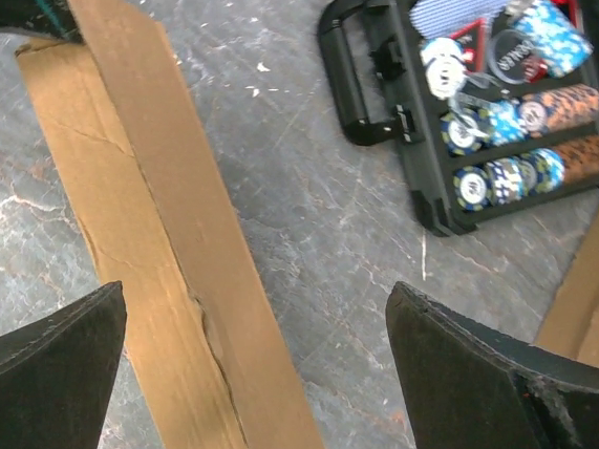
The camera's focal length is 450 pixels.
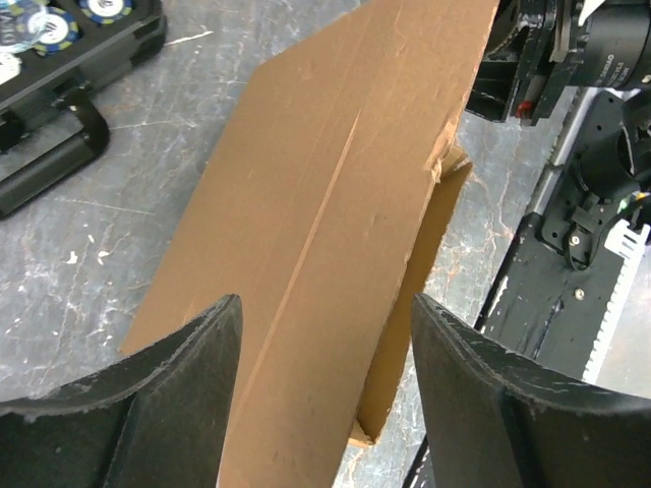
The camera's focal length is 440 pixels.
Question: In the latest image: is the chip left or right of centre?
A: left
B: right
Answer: A

